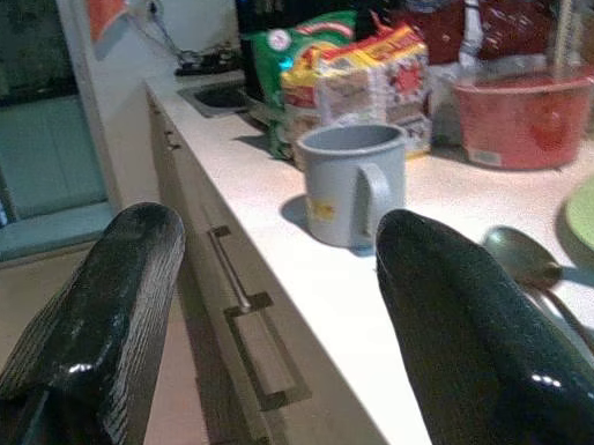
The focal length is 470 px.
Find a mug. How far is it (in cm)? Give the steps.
Location: (354, 187)
Opposite edges: (305, 188), (405, 188)
Span in the image = 405 - 305 = 100 px
Real span ≈ 7.5 cm
Depth = focal length * real span / span in the image = 470 * 7.5 / 100 = 35.2 cm
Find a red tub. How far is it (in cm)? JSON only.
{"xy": [527, 117], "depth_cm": 42.8}
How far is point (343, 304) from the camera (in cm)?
29.8
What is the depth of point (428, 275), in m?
0.08
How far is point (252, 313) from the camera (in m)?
0.49
